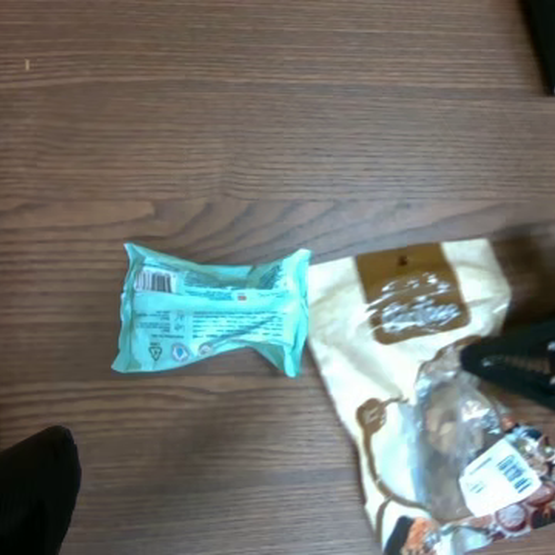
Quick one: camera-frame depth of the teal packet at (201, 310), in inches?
Approx. 12.6 in
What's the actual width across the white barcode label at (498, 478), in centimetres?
Approx. 5.5 cm
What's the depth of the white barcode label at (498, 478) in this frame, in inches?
Approx. 14.4 in
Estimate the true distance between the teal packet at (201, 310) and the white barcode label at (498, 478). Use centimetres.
Approx. 24.6 cm
